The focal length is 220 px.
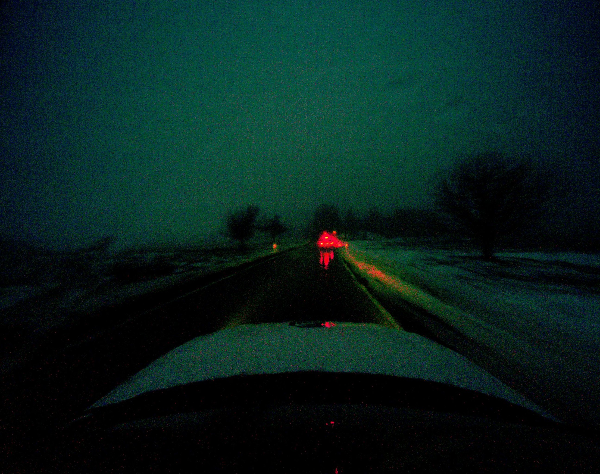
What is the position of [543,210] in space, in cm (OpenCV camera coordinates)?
(1115, -116, 1047)

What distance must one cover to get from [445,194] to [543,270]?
5426 millimetres

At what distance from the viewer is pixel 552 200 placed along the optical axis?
400 inches

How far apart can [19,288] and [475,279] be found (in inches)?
642

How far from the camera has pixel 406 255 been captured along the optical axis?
1688 cm

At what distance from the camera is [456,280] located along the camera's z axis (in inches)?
298

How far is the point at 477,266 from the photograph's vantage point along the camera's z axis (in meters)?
10.3

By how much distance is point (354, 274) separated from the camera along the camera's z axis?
924cm

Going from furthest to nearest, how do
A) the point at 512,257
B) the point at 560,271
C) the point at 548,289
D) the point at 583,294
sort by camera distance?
1. the point at 512,257
2. the point at 560,271
3. the point at 548,289
4. the point at 583,294

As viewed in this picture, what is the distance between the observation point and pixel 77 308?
5193mm

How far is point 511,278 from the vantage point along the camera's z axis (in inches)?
311

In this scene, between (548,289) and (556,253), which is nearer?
(548,289)

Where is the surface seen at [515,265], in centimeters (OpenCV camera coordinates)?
(965, 134, 1023)

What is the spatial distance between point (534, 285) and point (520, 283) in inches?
12.6

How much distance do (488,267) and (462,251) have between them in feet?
30.5

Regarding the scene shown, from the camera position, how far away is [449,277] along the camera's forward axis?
323 inches

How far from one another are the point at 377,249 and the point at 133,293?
21.9 meters

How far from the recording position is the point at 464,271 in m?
9.25

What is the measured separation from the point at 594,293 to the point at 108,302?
463 inches

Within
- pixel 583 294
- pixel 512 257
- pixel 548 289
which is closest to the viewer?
pixel 583 294

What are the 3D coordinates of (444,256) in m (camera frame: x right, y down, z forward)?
(9.72, 1.41, 15.50)

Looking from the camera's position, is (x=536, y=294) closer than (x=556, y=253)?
Yes

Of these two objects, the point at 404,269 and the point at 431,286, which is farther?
the point at 404,269
